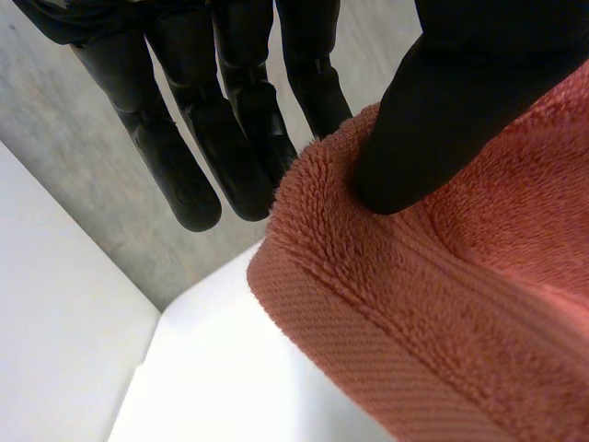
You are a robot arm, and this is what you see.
**Question:** From where the camera is, is the point at (76, 227) the more distant one compared to the point at (255, 356)? True or false?
**Answer:** True

**Question:** Give me the depth of the point at (53, 352).
**Answer:** Along the camera's viewing axis, the point at (53, 352) is 40.1 centimeters out.

**Question:** Give me the difference in range between the point at (65, 110) and the point at (71, 372), the first being farther.
**Answer:** The point at (65, 110) sits deeper in the scene than the point at (71, 372), by 14.4 centimeters.

**Question:** Looking at this photo, what's the depth of the point at (115, 335)?
**Answer:** Measured from the camera, the point at (115, 335) is 50.6 centimeters away.

**Question:** Let me know the depth of the point at (271, 47).
**Answer:** Along the camera's viewing axis, the point at (271, 47) is 56.4 centimeters out.

